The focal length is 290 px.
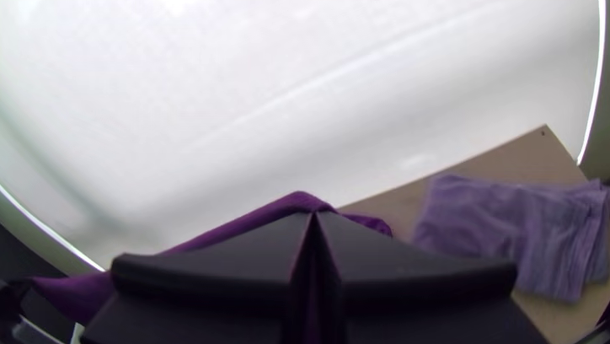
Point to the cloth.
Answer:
(248,221)

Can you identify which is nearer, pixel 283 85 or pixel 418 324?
pixel 418 324

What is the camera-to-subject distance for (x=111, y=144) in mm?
517

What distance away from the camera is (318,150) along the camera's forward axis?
529 mm

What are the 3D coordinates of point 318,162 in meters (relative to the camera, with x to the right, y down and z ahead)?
(0.026, -0.018, 0.548)

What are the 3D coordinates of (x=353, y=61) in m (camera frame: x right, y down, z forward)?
(0.072, -0.163, 0.406)

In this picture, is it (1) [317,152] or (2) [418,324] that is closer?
(2) [418,324]

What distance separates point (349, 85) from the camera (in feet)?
1.429

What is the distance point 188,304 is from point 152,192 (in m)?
0.674

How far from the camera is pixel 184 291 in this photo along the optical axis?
3.9cm

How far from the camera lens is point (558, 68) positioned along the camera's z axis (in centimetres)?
38.5

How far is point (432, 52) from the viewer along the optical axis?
39.0cm

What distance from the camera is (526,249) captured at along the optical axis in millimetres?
295

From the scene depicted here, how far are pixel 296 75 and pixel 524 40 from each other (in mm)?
408

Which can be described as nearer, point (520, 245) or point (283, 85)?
point (520, 245)

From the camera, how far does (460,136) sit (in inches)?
19.77

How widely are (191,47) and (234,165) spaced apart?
0.806 ft

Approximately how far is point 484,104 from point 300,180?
391 mm
